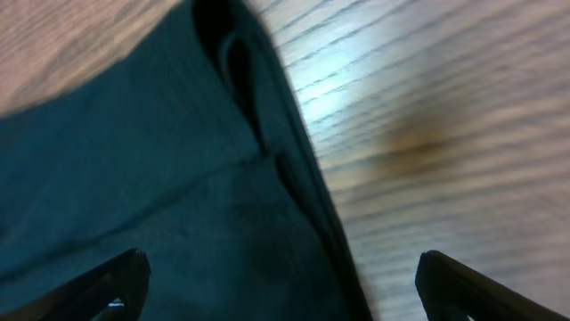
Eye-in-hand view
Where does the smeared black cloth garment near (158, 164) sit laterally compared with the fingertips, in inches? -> left by 2.8 in
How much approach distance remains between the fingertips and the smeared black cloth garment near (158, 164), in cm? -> roughly 7.9 cm
